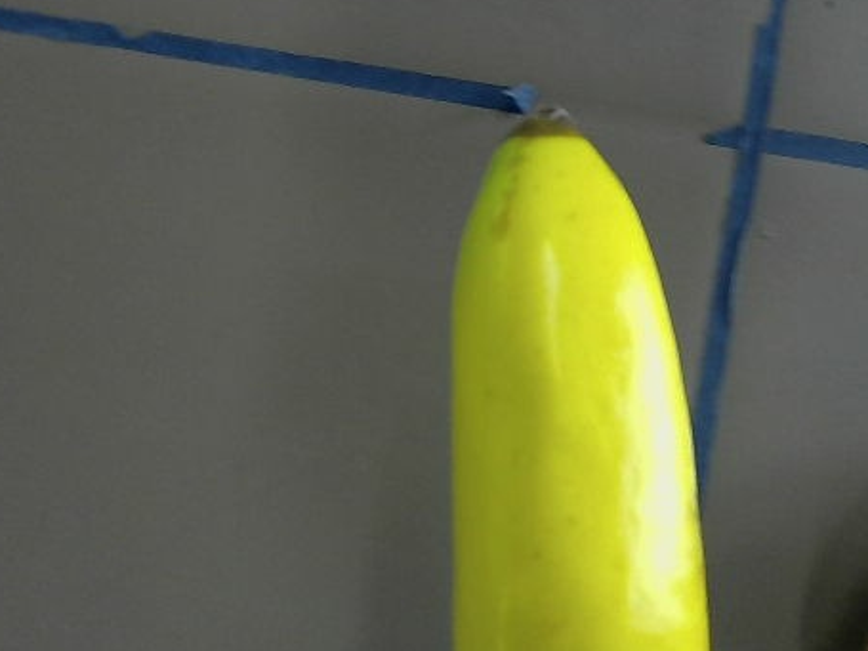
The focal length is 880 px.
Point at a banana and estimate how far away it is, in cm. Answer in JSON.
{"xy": [578, 556], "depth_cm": 11.7}
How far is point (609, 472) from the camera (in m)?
0.120
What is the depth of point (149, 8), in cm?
38.0
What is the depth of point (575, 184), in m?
0.139
